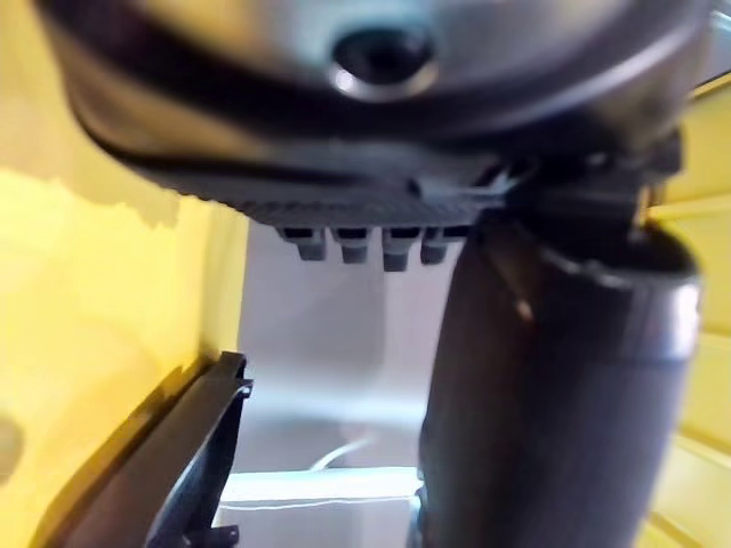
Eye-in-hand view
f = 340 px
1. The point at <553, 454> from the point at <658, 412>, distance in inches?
0.5 inches
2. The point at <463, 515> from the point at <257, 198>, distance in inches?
2.7 inches
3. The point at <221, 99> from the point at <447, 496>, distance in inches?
2.9 inches
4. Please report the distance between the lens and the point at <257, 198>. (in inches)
2.4 inches
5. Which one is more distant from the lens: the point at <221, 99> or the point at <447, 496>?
The point at <447, 496>
